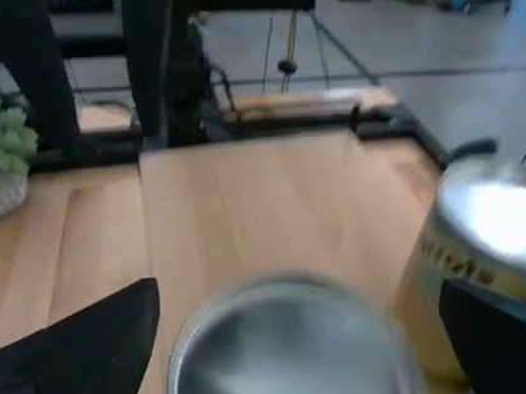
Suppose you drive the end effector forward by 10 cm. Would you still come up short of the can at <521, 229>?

no

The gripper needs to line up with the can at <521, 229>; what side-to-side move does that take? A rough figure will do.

9 cm right, approximately.

